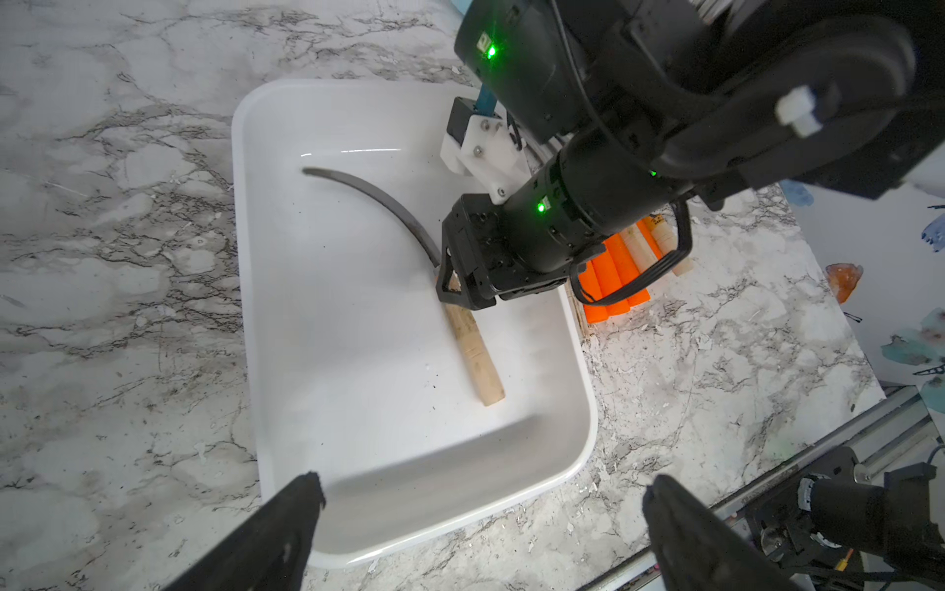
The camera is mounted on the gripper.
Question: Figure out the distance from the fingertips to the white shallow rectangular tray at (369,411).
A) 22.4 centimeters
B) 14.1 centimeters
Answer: A

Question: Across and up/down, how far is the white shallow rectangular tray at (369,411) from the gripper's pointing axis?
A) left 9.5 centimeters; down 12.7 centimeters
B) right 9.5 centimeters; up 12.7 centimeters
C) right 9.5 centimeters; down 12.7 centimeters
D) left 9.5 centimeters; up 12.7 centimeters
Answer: A

